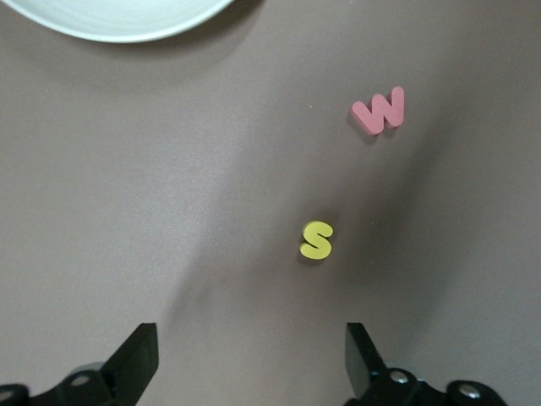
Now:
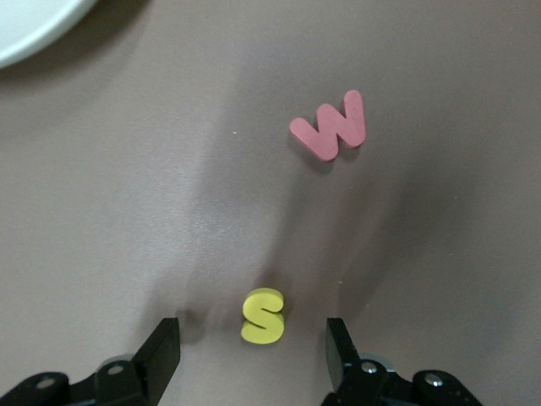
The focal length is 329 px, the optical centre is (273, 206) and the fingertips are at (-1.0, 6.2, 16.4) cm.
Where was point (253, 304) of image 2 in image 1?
[311, 230]
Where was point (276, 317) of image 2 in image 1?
[327, 240]
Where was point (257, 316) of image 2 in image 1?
[313, 239]
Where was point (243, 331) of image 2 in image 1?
[301, 248]
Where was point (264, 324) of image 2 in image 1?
[317, 245]
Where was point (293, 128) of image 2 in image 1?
[354, 107]
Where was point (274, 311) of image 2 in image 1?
[325, 236]
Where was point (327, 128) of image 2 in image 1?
[378, 111]
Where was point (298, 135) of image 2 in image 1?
[357, 113]
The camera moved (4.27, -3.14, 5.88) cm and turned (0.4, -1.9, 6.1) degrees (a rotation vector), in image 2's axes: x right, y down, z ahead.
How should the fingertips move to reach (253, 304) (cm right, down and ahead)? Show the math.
Same point in image 1: (311, 230)
Lens distortion: small
Without the rotation = (311, 230) rotated by (-0.4, 1.9, -6.1) degrees = (325, 228)
Disparity in y = 228 - 304 = -76 px
Pixels from centre = 228 - 206 = 22 px
Depth = (focal length * move down - pixels from centre * move ahead) / disparity = (329 * (-3.14) - 22 * 5.88) / (-76) = (-1033.06 - 129.36) / (-76) = -1162.42 / (-76) = 15.3 cm
Right of the camera = (x - centre x) * depth / focal length = (253 - 273) * 15.3 / 329 = -0.9 cm
Down from the camera = (y - centre y) * depth / focal length = (304 - 206) * 15.3 / 329 = 4.6 cm
Offset = (right, down, depth) - fingertips = (-0.9, 4.6, 15.3) - (-1.0, 6.2, 16.4) = (0.1, -1.6, -1.1) cm
Between the fingers? maybe
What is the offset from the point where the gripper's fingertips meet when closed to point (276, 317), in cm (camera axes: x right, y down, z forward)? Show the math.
Same point in image 1: (327, 240)
Lens distortion: small
Without the rotation = (327, 240) rotated by (-0.4, 1.9, -6.1) degrees = (342, 236)
Disparity in y = 236 - 317 = -81 px
Pixels from centre = 236 - 206 = 30 px
Depth = (focal length * move down - pixels from centre * move ahead) / disparity = (329 * (-3.14) - 30 * 5.88) / (-81) = (-1033.06 - 176.4) / (-81) = -1209.46 / (-81) = 14.9 cm
Right of the camera = (x - centre x) * depth / focal length = (276 - 273) * 14.9 / 329 = 0.1 cm
Down from the camera = (y - centre y) * depth / focal length = (317 - 206) * 14.9 / 329 = 5.0 cm
Offset = (right, down, depth) - fingertips = (0.1, 5.0, 14.9) - (-1.0, 6.2, 16.4) = (1.1, -1.2, -1.5) cm
Between the fingers? maybe
